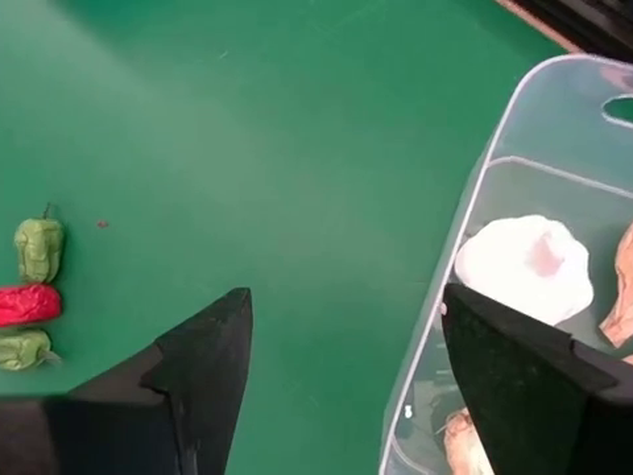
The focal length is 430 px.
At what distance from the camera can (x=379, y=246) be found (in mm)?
233

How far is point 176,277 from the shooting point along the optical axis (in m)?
0.239

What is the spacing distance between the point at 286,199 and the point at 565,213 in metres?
0.148

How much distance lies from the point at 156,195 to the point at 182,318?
0.074 metres

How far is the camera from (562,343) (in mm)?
75

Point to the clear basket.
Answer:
[537,185]

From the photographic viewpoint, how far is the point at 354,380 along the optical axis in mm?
221

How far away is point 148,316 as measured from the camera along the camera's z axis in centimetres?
23.6

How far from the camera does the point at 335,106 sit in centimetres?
25.0

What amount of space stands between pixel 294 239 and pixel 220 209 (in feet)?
0.153

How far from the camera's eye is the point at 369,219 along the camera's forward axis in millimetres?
236

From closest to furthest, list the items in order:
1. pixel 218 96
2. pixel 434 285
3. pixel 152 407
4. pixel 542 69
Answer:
pixel 152 407 → pixel 542 69 → pixel 434 285 → pixel 218 96

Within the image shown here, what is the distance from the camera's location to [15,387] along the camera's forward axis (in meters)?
0.235

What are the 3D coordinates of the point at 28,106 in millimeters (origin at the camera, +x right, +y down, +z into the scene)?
(-187, -85, 268)

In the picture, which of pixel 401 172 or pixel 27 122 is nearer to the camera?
pixel 401 172

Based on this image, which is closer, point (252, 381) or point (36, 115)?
point (252, 381)

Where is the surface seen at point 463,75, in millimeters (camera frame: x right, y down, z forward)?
(84, -92, 247)

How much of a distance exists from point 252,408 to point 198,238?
0.318ft
